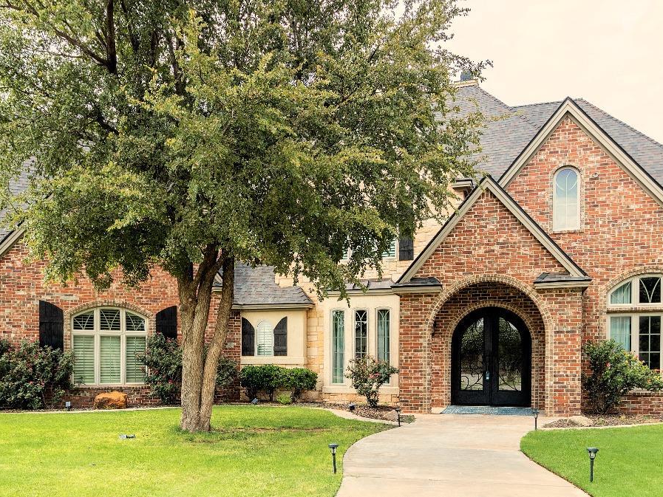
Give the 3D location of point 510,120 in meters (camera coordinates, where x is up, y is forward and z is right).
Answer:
(3.99, 22.77, 5.57)

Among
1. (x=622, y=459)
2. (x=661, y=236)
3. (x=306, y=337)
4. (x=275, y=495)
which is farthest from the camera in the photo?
(x=306, y=337)

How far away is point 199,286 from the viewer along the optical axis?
46.0ft

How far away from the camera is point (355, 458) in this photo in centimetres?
1091

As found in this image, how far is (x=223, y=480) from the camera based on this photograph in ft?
30.3

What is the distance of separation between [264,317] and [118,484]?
1237cm

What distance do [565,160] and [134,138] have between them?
37.0ft

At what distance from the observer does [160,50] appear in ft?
42.7

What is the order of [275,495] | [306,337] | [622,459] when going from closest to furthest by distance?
[275,495] → [622,459] → [306,337]

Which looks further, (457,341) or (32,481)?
(457,341)

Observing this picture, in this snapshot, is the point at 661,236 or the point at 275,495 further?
the point at 661,236

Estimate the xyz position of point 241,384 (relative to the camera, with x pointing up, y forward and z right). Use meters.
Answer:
(-3.91, 20.69, -2.60)

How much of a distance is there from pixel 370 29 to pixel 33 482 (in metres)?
9.15

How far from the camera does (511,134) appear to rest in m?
22.0

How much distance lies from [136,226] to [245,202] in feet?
8.86

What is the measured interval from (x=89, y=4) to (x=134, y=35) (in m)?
1.00

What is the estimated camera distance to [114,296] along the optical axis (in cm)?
1947

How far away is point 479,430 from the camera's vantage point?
47.0 feet

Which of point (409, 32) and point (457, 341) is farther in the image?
point (457, 341)

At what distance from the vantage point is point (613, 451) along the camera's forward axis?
1161cm

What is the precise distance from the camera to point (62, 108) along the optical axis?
11802mm

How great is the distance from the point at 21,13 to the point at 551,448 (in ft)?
36.3

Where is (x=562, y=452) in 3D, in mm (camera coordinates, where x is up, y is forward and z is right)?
(-3193, 11465, 3616)
